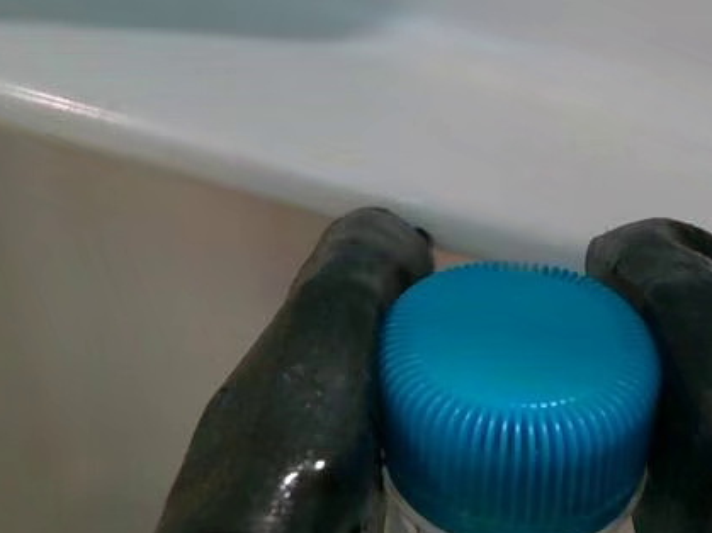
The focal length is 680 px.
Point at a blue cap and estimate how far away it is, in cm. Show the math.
Pixel: (519, 370)
Opposite edges: (381, 394), (652, 422)
Apparent span = √((652 − 381)² + (422 − 394)²) = 272 px
True span ≈ 2.6 cm
Distance from the camera = focal length × true span / apparent span = 680 × 2.6 / 272 = 6.5 cm
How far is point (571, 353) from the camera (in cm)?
6.8
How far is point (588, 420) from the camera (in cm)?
6.2
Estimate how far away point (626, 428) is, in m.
0.063
